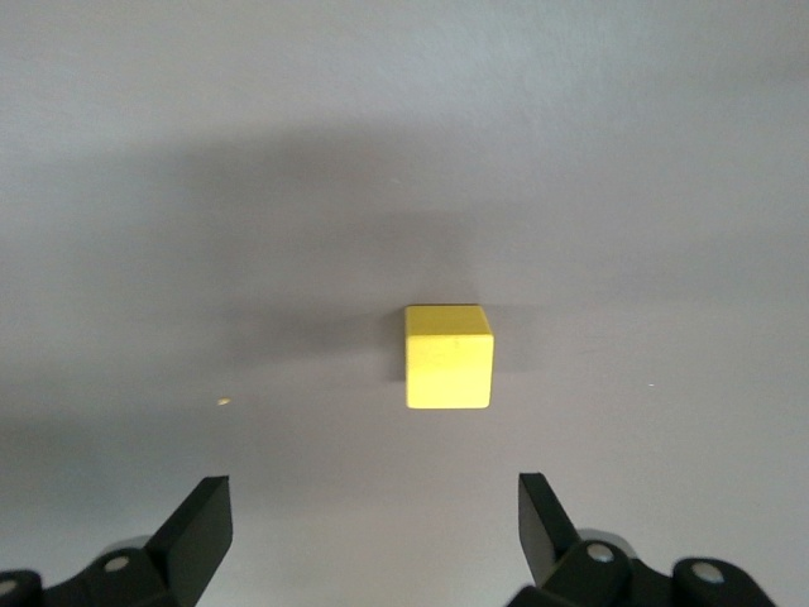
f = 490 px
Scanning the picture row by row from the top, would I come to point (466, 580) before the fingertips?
No.
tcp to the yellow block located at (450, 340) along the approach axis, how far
Roughly 120 millimetres.
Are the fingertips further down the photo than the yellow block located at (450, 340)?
Yes.
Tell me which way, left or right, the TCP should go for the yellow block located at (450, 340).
Right.
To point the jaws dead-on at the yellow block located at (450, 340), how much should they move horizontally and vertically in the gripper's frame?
Right: 36 millimetres and up: 26 millimetres.
